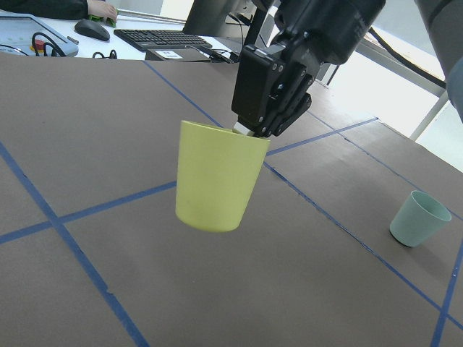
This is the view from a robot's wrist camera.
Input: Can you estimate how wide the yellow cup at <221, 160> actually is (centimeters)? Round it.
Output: 7 cm.
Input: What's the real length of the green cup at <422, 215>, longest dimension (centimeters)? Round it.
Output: 10 cm.
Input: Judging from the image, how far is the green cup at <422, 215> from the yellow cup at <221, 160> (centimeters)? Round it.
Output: 46 cm.
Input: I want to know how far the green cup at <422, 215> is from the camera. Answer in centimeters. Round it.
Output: 58 cm.
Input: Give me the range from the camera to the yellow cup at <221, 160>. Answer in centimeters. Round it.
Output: 28 cm.
